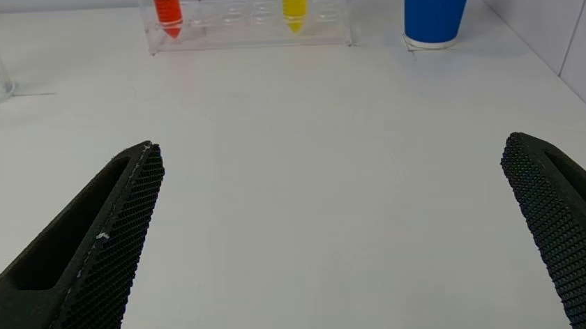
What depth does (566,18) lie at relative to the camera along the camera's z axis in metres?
0.430

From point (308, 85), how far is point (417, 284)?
0.250 m

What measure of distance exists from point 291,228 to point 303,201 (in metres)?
0.026

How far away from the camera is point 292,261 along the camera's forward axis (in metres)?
0.278

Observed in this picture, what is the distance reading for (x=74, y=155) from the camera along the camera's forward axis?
0.379 metres

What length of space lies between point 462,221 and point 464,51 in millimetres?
269

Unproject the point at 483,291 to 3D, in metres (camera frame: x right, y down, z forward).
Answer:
(0.107, 0.071, 0.253)

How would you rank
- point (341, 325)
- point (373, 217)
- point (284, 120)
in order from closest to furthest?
1. point (341, 325)
2. point (373, 217)
3. point (284, 120)

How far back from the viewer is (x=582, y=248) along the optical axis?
0.089 m

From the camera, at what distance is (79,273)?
0.257 ft

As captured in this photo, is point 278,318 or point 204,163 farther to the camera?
point 204,163

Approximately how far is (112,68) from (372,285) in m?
0.392

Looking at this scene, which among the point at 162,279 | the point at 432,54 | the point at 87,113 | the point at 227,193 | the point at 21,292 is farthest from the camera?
the point at 432,54

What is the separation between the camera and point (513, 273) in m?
0.261

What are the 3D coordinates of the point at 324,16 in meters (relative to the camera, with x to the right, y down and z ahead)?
(0.040, -0.186, 0.574)

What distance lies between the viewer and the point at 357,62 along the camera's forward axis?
0.491 m

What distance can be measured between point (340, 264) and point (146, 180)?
7.21 inches

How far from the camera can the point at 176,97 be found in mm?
449

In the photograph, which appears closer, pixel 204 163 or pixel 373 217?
pixel 373 217

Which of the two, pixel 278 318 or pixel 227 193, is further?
pixel 227 193

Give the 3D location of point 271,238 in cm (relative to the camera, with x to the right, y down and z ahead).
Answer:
(-1.4, 4.8, 29.4)

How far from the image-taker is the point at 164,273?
0.903 ft

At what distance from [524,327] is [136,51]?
490mm
